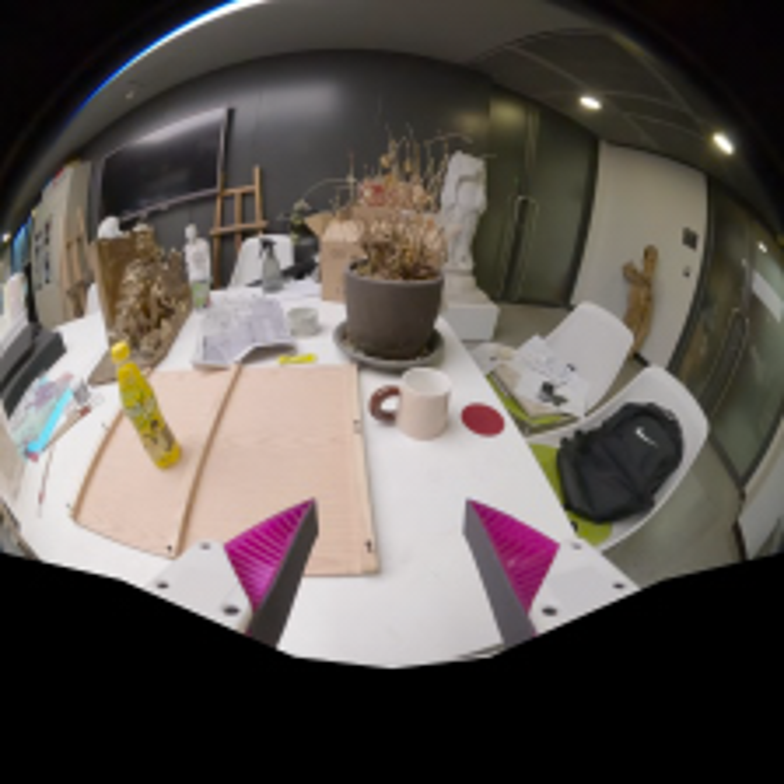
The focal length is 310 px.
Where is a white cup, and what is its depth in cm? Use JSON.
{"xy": [421, 411], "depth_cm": 49.9}
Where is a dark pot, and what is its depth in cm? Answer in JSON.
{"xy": [386, 320], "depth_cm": 62.7}
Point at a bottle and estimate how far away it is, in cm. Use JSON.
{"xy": [138, 397], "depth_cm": 32.6}
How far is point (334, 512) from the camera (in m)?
0.40
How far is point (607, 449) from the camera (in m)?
0.75
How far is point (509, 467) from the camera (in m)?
0.49
